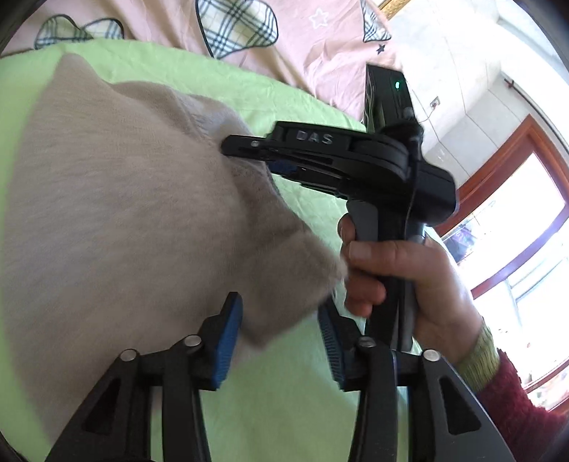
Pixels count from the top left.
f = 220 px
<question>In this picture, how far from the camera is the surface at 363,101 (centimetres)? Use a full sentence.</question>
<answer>From the lens, the surface at 363,101 is about 65.2 centimetres away.</answer>
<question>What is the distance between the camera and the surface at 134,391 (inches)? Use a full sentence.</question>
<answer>The z-distance from the camera to the surface at 134,391 is 1.8 inches.</answer>
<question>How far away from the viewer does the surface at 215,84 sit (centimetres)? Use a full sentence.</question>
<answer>The range from the camera to the surface at 215,84 is 32.5 centimetres.</answer>
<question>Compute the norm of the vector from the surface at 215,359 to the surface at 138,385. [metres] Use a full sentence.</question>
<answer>Between the surface at 215,359 and the surface at 138,385, the distance is 0.030 metres.</answer>
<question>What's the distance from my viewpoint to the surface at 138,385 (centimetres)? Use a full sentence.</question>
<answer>The camera sees the surface at 138,385 at a depth of 4.9 centimetres.</answer>
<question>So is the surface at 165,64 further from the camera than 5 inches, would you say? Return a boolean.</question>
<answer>True</answer>
